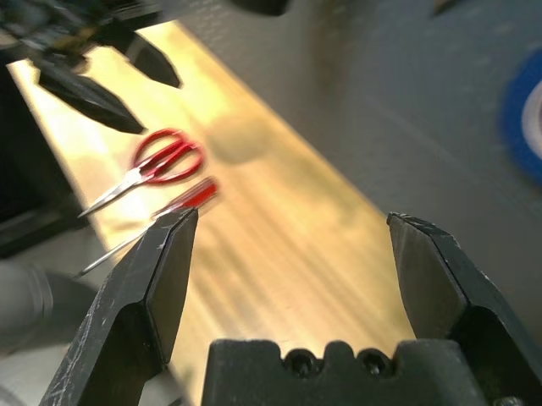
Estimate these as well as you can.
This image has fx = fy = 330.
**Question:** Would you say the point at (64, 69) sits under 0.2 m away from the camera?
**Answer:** No.

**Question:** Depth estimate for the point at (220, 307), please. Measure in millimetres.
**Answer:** 344

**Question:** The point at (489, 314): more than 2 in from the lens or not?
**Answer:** Yes.

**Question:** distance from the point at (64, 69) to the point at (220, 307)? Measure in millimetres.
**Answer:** 248

